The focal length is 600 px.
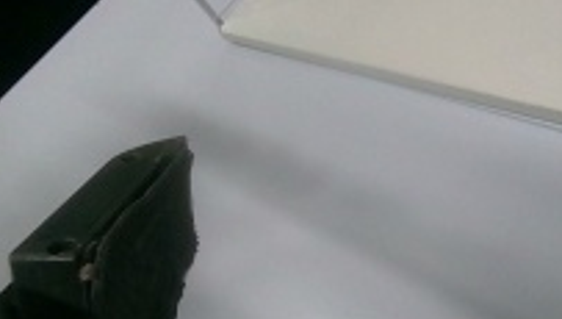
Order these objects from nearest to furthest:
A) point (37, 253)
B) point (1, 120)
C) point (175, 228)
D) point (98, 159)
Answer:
point (37, 253) → point (175, 228) → point (98, 159) → point (1, 120)

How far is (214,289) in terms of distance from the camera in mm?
292

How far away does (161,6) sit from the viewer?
502 mm

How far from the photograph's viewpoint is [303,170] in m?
0.306

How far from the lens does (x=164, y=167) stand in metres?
0.088

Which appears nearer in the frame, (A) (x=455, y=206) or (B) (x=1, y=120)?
(A) (x=455, y=206)

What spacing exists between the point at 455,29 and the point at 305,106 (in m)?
0.092

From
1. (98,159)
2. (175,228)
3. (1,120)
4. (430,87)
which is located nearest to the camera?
(175,228)

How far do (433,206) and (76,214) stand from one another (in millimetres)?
197

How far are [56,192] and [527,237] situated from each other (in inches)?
12.28

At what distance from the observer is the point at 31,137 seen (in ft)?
1.588

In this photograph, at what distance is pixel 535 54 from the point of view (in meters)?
0.253

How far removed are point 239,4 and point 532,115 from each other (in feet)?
0.755

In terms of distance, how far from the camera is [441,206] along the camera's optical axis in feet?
0.816

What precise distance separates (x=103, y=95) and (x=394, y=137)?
0.856ft

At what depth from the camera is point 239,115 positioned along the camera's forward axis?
0.362m

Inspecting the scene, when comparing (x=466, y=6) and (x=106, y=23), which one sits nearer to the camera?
(x=466, y=6)

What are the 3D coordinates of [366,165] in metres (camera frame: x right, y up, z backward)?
(0.042, -0.003, -0.285)

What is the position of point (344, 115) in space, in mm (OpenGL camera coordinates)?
(34, 23, -313)

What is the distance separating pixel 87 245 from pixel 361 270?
0.639 ft

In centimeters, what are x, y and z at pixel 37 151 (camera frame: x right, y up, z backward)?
(-18.0, 0.6, -46.9)

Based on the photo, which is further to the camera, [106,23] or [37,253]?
[106,23]

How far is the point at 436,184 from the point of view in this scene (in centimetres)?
25.7
